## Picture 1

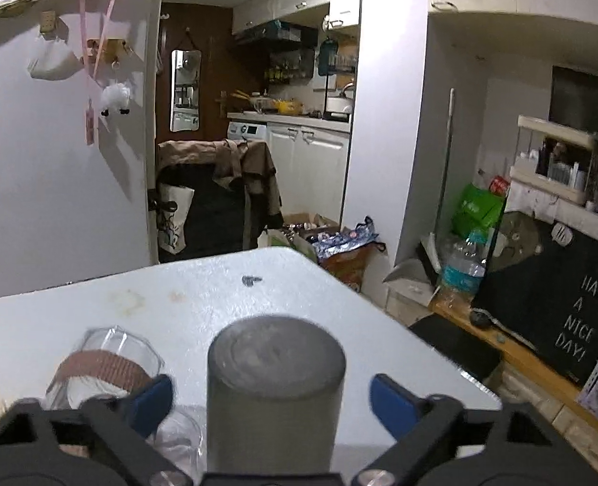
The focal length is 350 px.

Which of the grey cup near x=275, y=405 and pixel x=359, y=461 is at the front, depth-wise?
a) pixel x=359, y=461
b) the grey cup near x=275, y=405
b) the grey cup near x=275, y=405
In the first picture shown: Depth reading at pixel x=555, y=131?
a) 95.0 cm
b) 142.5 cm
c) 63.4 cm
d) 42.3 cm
a) 95.0 cm
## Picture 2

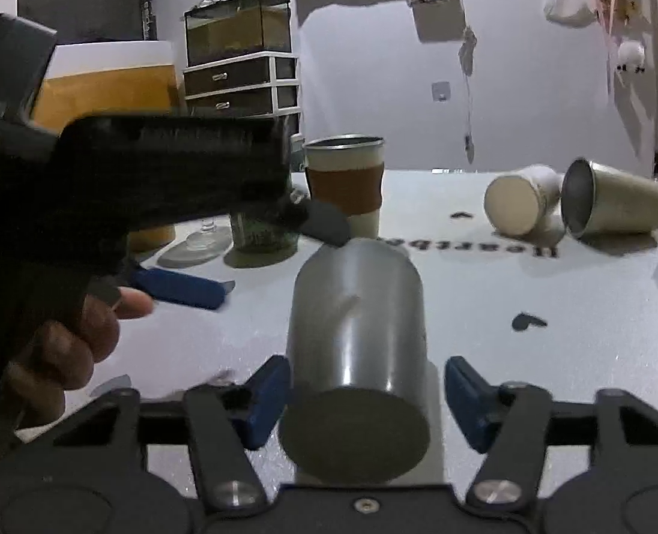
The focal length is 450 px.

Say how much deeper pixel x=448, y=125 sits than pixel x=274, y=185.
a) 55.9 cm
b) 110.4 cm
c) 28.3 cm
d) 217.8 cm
b) 110.4 cm
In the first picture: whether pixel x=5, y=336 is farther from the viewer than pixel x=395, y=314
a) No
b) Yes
a) No
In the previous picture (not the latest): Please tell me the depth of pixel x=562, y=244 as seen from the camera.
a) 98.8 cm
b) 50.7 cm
a) 98.8 cm
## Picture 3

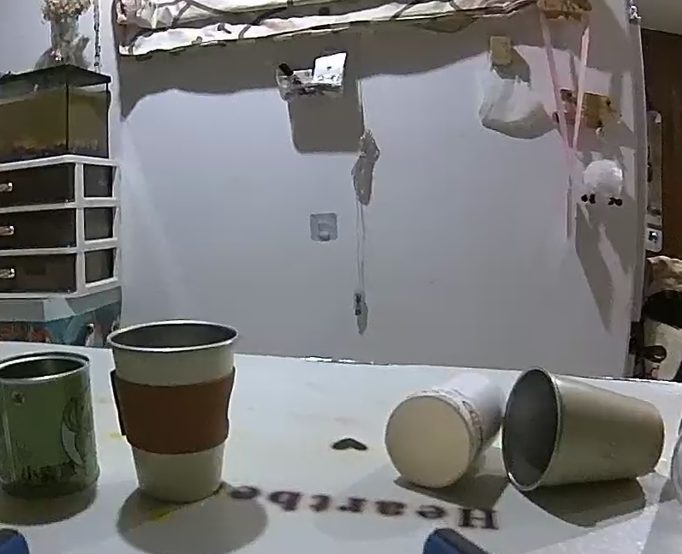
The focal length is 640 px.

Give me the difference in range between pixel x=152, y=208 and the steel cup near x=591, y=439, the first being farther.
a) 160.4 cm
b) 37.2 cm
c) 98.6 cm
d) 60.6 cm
c) 98.6 cm
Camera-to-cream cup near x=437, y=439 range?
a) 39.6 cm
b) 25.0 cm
a) 39.6 cm
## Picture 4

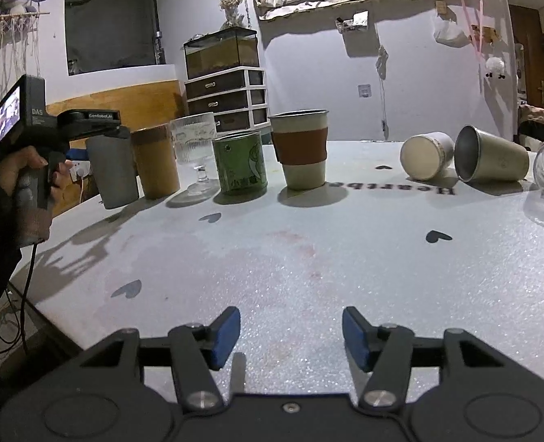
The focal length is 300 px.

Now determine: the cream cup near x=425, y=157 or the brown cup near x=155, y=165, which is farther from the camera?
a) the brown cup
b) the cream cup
a) the brown cup
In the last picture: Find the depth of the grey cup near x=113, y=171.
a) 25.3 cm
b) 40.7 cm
b) 40.7 cm
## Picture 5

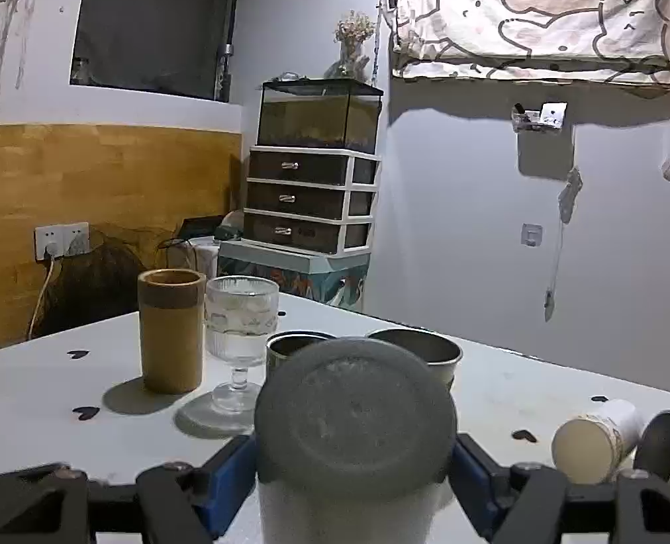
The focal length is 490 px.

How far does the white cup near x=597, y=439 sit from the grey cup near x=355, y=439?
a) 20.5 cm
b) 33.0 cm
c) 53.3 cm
b) 33.0 cm
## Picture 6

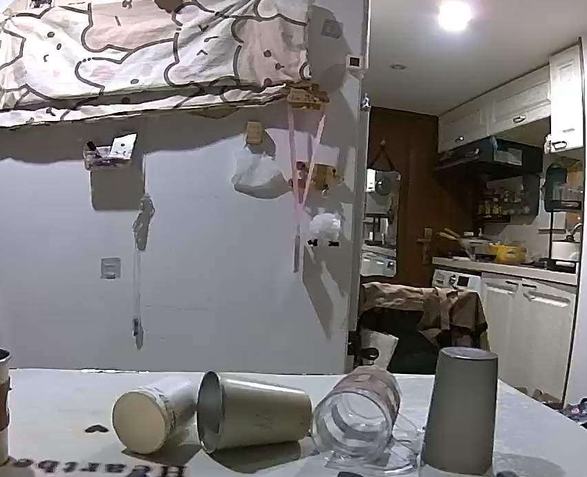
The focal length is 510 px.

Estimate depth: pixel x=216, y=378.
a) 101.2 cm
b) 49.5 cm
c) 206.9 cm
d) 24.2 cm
b) 49.5 cm
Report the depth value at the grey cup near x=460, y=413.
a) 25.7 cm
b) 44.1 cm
b) 44.1 cm
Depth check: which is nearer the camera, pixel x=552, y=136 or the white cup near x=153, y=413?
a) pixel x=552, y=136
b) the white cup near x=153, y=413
b) the white cup near x=153, y=413
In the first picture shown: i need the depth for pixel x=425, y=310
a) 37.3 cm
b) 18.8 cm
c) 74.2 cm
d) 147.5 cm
d) 147.5 cm
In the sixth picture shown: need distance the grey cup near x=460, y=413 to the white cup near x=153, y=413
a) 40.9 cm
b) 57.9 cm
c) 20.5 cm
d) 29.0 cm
d) 29.0 cm
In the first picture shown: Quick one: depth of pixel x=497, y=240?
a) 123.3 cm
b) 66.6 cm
a) 123.3 cm
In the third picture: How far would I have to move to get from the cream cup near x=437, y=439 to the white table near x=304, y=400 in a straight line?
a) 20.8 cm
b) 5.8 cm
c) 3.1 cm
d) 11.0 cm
a) 20.8 cm
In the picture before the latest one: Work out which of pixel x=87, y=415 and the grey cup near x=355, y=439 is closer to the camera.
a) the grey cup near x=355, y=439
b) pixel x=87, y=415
a) the grey cup near x=355, y=439
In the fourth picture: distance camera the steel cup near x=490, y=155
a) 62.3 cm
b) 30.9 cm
b) 30.9 cm
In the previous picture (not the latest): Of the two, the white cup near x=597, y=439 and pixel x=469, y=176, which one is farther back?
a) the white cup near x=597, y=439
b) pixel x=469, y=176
b) pixel x=469, y=176
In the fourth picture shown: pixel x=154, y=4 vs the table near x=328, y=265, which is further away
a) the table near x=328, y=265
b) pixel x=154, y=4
b) pixel x=154, y=4
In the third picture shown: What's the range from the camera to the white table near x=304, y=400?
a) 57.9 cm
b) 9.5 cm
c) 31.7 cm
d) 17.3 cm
a) 57.9 cm
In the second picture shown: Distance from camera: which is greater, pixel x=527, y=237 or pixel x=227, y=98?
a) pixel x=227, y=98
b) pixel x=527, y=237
a) pixel x=227, y=98
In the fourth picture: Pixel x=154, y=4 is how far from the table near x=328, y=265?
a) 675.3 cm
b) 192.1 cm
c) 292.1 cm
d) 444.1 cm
b) 192.1 cm
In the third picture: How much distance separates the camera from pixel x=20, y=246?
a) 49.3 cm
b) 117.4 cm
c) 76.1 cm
b) 117.4 cm
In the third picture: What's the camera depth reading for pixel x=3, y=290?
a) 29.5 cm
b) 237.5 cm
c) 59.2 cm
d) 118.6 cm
d) 118.6 cm
